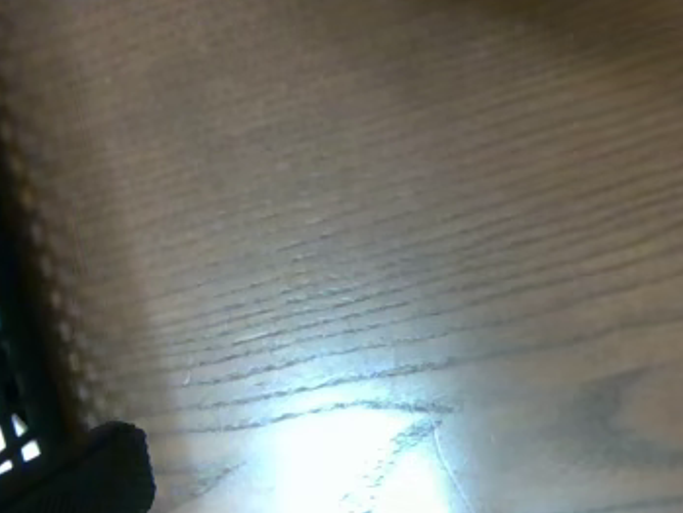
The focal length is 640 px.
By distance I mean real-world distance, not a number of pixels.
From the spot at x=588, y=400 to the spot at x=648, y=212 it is 7.4 centimetres.
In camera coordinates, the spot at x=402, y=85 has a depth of 21.9 centimetres.
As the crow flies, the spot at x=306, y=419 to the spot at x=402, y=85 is 12.9 centimetres.
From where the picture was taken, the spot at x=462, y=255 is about 22.7 centimetres away.
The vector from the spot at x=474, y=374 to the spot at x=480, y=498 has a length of 5.1 centimetres.
